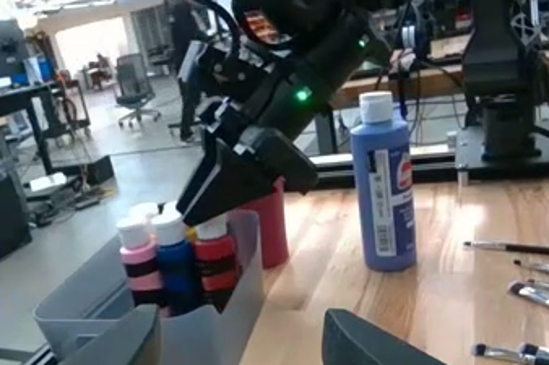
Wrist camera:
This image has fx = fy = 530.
1. Suppose the image is mirrored so that its top and bottom trade places. Is the bin seen at (88, 302) then on the left or right side?
left
2. Seen from in front of a backlit sign showing this photo, does the white bottle cap seen at (132, 226) appear to the left or right of the red-labelled bottle seen at (215, 245)?
left
3. If the image were flipped top to bottom before planning, on which side, right or left, would the white bottle cap seen at (132, 226) appear?
left
